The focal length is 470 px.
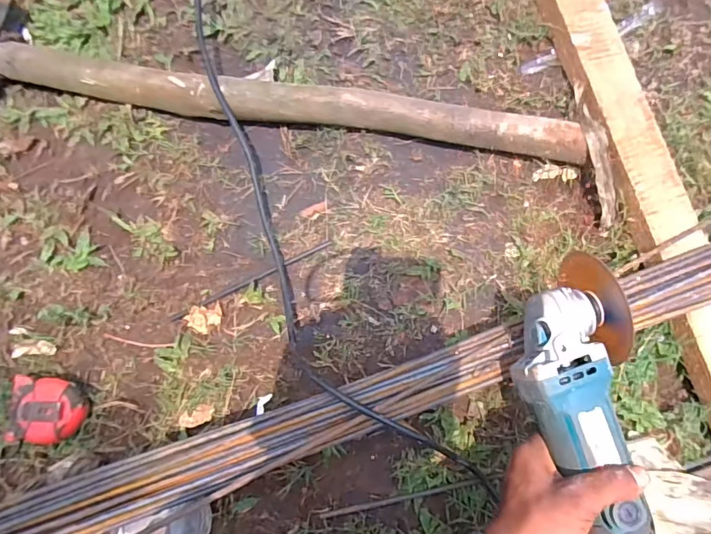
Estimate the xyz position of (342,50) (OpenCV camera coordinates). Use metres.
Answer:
(-0.011, -0.240, 0.546)

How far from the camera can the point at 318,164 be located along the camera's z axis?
52.2 centimetres

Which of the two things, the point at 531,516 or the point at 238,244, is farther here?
the point at 238,244

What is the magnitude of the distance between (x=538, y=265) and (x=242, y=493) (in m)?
0.391

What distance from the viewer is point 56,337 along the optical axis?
0.505 meters

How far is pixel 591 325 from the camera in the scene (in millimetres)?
355

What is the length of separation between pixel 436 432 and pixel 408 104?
341 millimetres

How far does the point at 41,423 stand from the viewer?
1.533 ft

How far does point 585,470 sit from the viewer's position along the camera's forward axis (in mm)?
327

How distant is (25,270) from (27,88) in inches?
7.88

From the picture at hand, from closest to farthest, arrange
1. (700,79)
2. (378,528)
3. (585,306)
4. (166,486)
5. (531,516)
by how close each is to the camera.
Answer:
1. (531,516)
2. (585,306)
3. (166,486)
4. (378,528)
5. (700,79)

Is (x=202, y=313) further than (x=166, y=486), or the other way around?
(x=202, y=313)

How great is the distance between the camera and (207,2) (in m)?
0.565

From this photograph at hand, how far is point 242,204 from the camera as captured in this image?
20.86 inches

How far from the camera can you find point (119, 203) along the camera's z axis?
1.759 ft

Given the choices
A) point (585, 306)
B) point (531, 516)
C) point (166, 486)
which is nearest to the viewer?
point (531, 516)

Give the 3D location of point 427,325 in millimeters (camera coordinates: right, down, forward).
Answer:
(79, 63, 493)

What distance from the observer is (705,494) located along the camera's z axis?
432 mm

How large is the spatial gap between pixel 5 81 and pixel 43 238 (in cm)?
17.5

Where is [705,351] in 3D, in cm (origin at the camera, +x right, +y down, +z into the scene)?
(34.9, 8.4, 42.7)

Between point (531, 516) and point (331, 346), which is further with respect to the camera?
point (331, 346)

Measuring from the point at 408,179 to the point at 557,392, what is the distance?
0.917ft

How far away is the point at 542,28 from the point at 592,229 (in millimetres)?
242
